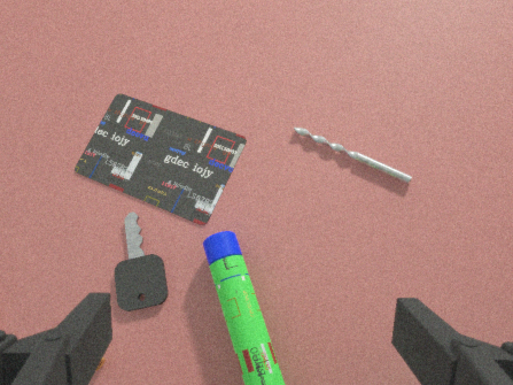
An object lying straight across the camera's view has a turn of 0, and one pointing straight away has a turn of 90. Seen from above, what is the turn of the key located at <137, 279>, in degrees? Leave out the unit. 78
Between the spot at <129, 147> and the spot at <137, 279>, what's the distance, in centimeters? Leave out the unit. 7.6
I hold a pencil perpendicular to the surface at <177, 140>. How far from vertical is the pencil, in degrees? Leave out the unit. 0
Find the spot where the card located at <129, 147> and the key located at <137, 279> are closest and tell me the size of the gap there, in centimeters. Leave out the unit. 0.8
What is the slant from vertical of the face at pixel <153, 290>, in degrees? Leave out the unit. 90
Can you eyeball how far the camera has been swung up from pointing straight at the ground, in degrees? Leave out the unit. 22
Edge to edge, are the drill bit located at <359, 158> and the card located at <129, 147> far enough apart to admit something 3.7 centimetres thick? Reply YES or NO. NO
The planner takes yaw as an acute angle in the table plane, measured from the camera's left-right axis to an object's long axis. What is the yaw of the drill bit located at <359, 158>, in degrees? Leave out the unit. 30
